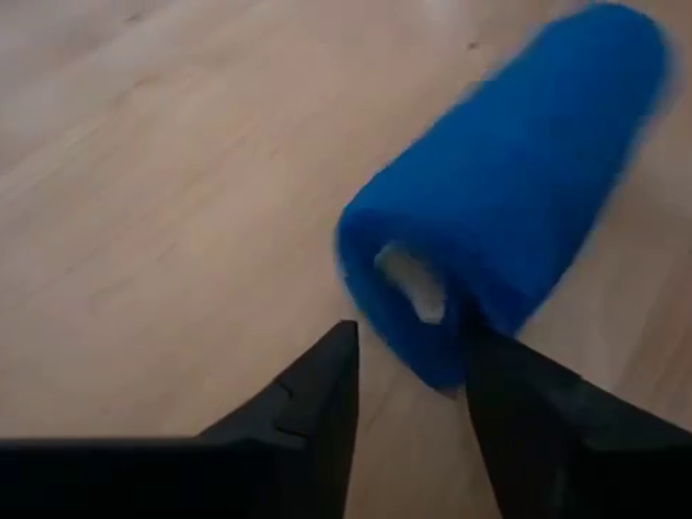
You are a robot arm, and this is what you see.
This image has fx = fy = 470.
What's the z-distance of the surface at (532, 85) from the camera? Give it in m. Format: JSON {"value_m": 0.12}
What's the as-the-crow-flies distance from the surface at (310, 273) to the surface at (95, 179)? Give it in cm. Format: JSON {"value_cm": 10}
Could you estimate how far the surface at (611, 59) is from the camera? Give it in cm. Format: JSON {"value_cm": 12}
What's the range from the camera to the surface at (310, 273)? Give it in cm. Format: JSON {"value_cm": 14}
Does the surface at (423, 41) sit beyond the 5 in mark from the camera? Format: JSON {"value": true}
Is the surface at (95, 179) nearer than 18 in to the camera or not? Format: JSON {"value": true}
